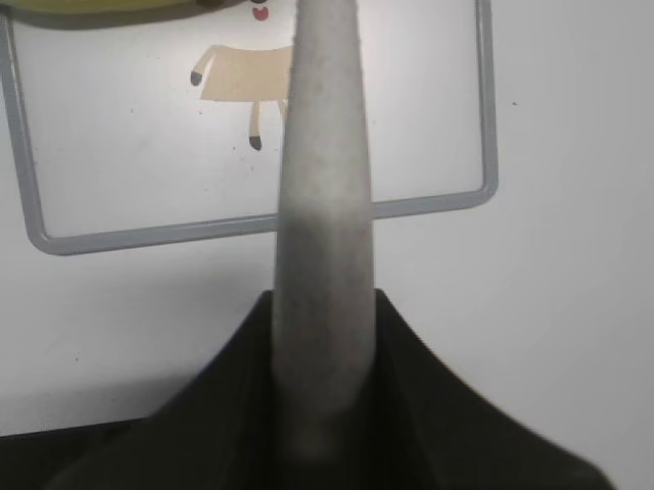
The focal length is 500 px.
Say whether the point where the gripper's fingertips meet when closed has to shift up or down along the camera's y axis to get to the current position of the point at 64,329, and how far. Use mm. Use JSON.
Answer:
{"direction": "down", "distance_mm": 25}

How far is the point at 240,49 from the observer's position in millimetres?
236

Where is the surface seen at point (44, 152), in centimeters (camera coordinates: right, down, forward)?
(-13.1, -3.4, 23.3)

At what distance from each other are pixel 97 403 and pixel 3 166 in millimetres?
123

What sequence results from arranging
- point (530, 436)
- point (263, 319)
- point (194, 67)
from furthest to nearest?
point (194, 67) → point (263, 319) → point (530, 436)

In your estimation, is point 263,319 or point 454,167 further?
point 454,167

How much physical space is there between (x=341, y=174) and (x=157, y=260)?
0.614 ft

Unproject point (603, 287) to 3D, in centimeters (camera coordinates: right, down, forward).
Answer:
(15.0, 3.4, 27.7)

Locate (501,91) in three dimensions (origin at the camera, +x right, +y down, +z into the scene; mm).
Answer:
(88, -69, 257)

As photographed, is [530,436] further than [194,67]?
No

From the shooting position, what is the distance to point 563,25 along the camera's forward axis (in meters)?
0.255

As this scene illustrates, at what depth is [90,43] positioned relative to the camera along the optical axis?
230mm

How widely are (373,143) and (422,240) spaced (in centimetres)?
5.8

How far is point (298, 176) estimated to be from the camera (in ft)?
0.282

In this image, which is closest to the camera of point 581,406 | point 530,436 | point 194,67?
point 530,436

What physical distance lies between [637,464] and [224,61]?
32.1 centimetres

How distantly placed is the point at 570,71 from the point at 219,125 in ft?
0.590

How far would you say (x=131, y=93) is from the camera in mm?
234

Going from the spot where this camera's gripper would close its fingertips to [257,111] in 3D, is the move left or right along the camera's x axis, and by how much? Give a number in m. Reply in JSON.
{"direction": "left", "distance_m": 0.033}

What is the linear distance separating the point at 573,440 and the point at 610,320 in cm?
7.2

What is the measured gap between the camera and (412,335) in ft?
0.316

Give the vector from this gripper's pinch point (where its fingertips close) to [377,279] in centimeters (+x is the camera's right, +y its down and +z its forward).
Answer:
(2.7, 0.2, 14.2)

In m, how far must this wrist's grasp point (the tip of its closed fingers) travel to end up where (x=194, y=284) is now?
0.147

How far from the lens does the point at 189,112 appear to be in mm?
238

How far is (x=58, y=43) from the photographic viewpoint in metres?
0.228

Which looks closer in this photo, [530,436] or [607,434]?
[530,436]

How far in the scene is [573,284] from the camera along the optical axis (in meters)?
0.275
